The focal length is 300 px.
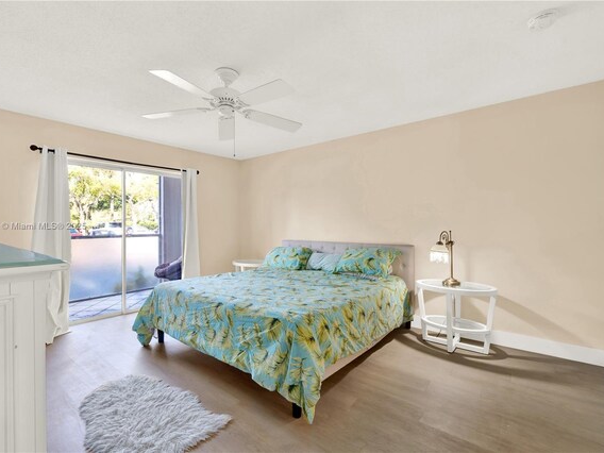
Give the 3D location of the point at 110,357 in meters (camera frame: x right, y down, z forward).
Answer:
(-1.74, 1.19, 2.68)

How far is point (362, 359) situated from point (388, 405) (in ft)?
2.37

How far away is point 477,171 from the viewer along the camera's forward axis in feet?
10.6

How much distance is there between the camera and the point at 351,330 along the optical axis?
2369mm

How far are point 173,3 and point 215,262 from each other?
4.03 meters

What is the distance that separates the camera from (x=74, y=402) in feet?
6.55

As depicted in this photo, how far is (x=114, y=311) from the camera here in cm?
403

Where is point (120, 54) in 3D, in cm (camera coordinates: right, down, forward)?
(-128, -120, 208)

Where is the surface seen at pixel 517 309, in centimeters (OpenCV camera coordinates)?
(206, 80, 301)

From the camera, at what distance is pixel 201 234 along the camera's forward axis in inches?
194

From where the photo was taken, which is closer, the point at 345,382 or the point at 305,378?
the point at 305,378

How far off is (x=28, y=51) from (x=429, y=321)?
3976 mm

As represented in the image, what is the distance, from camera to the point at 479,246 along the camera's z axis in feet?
10.6

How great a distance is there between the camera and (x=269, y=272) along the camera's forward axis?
148 inches

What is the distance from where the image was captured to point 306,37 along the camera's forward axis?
1.96 meters

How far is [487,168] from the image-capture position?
319 cm

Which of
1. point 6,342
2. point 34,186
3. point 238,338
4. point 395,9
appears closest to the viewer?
point 6,342

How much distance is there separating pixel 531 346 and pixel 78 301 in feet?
17.1

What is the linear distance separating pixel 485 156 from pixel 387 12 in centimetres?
207

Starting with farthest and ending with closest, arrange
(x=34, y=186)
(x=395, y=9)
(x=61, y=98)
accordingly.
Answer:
(x=34, y=186) → (x=61, y=98) → (x=395, y=9)

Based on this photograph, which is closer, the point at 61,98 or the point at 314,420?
the point at 314,420

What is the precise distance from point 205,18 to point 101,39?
0.75m

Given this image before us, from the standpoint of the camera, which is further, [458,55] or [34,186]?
[34,186]
